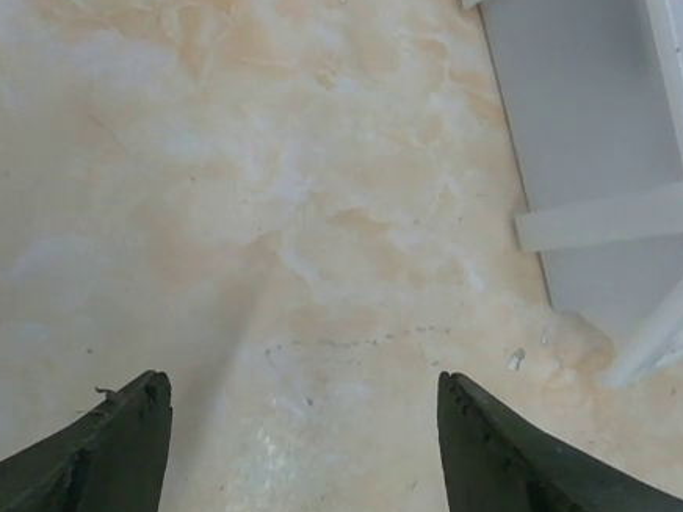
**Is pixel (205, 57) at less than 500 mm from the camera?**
Yes.

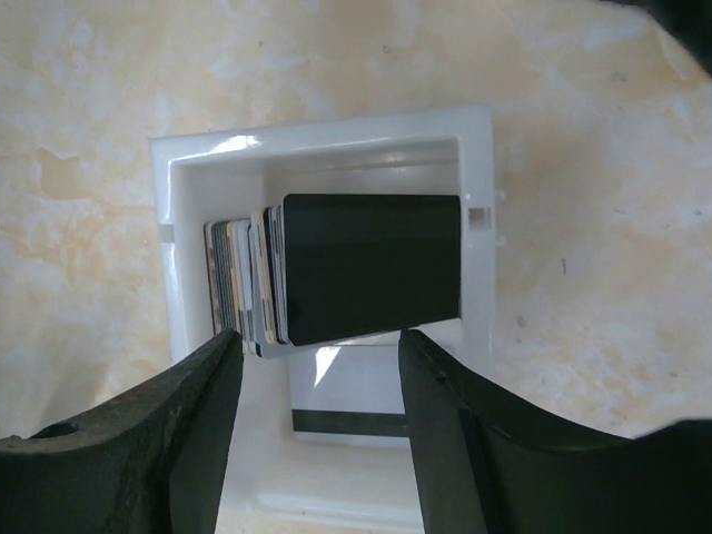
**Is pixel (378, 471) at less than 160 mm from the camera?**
No.

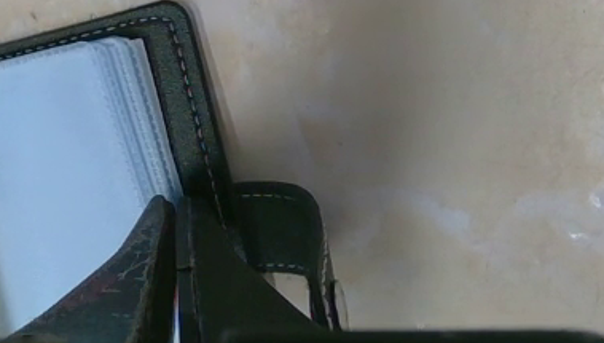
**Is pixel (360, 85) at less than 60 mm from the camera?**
No.

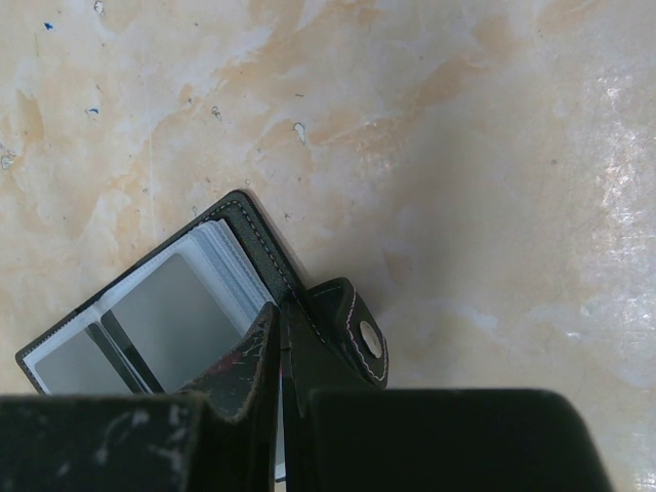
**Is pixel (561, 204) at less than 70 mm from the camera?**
No.

